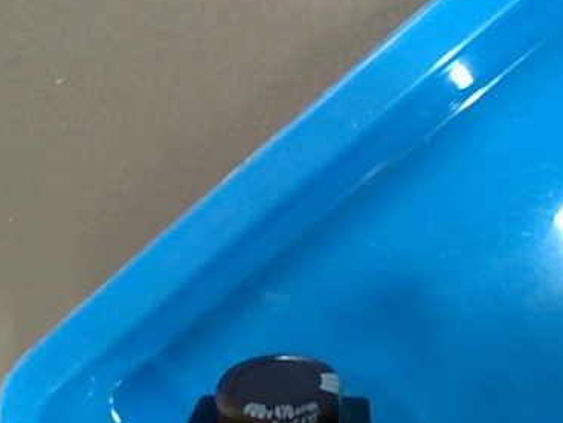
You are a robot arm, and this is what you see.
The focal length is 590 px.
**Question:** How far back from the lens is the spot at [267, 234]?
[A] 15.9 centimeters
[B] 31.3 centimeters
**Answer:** A

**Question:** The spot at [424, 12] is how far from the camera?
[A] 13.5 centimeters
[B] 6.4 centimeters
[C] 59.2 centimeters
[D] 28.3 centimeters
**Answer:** A

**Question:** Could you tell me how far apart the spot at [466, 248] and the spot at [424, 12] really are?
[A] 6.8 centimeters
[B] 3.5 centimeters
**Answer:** A

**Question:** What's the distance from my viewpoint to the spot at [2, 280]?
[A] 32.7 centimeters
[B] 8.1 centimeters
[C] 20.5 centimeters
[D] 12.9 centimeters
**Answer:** C

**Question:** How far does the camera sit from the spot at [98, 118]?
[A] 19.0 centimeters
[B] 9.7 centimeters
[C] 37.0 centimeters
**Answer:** A

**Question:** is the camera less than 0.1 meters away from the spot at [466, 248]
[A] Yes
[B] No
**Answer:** B

